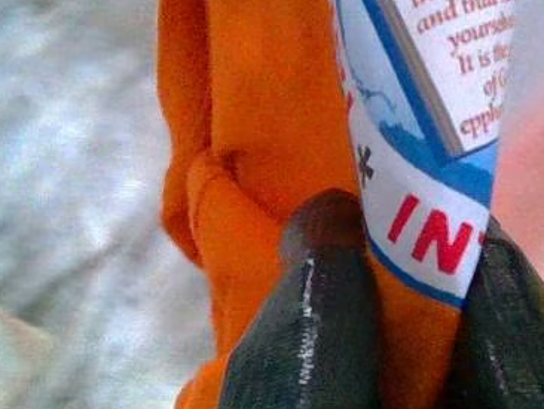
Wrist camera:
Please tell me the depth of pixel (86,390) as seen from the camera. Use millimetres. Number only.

743

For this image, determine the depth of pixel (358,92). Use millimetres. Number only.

61

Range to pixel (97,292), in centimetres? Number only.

80.2

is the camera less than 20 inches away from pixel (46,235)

no

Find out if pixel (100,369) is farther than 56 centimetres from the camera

yes

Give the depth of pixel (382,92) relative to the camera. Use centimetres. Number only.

5.9

